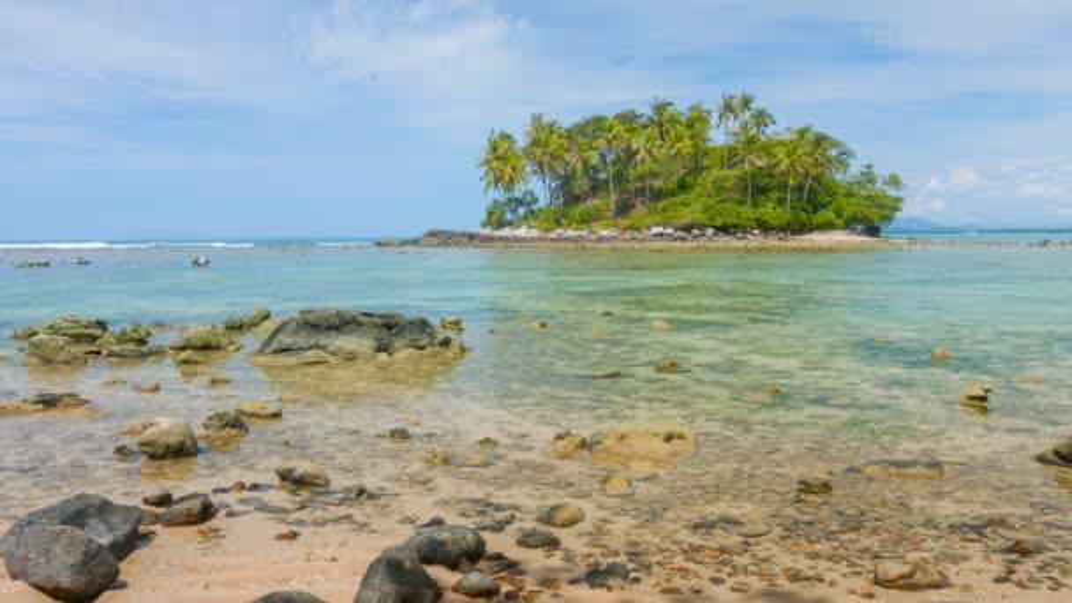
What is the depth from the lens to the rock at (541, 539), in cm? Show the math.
Edge pixels: (515, 540), (560, 540)
Real size across the line of sight ≈ 34.8 cm
Size in the image = 560 − 515 = 45 px
Focal length ≈ 770 px
Depth = focal length × real size / size in the image = 770 × 34.8 / 45 = 595.5 cm
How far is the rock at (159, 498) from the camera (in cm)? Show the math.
Edge pixels: (142, 503), (173, 495)
Real size across the line of sight ≈ 28.4 cm
Size in the image = √((173 − 142)² + (503 − 495)²) = 32 px
Depth = focal length × real size / size in the image = 770 × 28.4 / 32 = 683.4 cm
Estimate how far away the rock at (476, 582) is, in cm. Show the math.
Edge pixels: (451, 585), (500, 585)
Real size across the line of sight ≈ 32.6 cm
Size in the image = 500 − 451 = 49 px
Depth = focal length × real size / size in the image = 770 × 32.6 / 49 = 512.3 cm
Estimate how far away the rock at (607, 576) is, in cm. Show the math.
Edge pixels: (584, 581), (630, 570)
Real size across the line of sight ≈ 32.9 cm
Size in the image = √((630 − 584)² + (581 − 570)²) = 47 px
Depth = focal length × real size / size in the image = 770 × 32.9 / 47 = 539.0 cm
